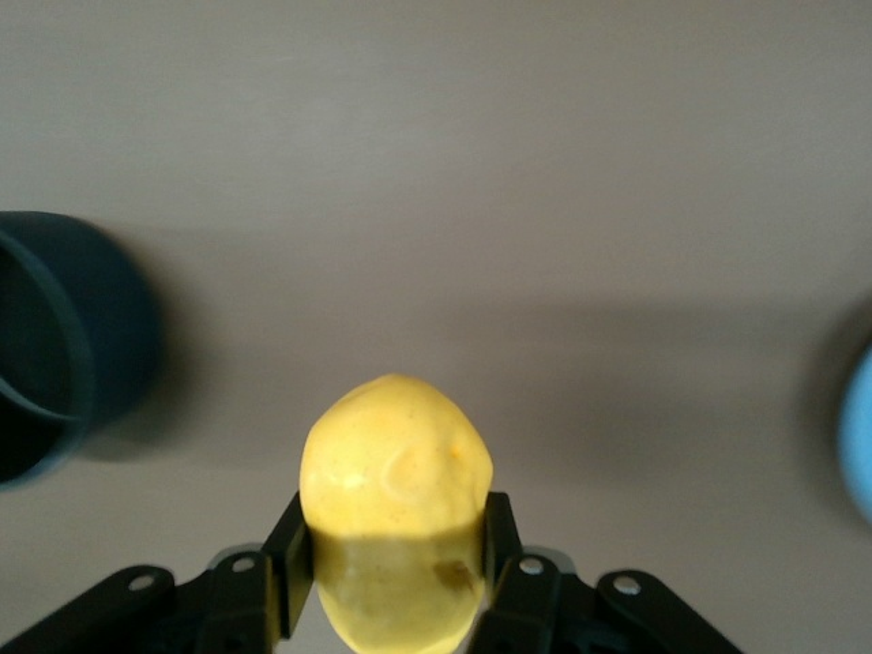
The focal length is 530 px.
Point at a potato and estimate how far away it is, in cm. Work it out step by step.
Position in the image: (397, 511)
Endpoints: (303, 514), (484, 514)
Apparent span = 484 - 303 = 181 px
Actual span ≈ 4.9 cm
Depth = focal length × actual span / apparent span = 530 × 4.9 / 181 = 14.3 cm
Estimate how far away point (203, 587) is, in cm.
11.4
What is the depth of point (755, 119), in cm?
30.7
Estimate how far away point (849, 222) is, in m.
0.314
